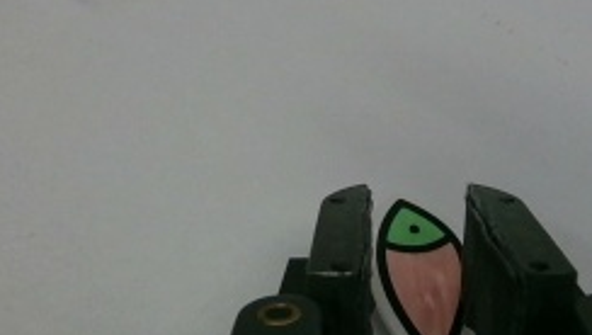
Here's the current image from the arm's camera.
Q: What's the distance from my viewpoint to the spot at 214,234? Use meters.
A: 0.126
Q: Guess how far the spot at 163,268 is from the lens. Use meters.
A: 0.122
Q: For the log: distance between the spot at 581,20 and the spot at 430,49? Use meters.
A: 0.052
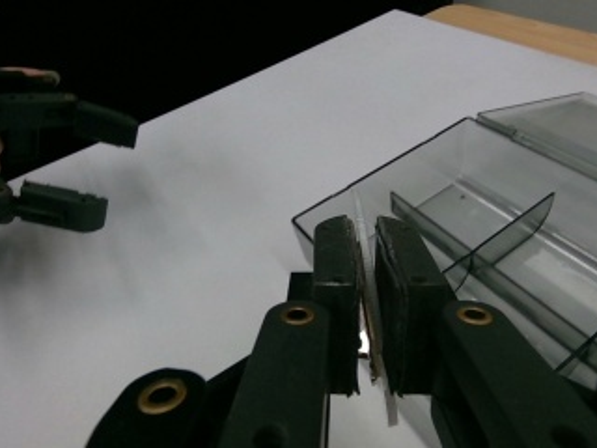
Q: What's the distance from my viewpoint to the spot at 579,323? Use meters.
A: 0.173
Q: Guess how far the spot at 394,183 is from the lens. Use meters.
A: 0.224
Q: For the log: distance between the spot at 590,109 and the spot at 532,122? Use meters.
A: 0.061
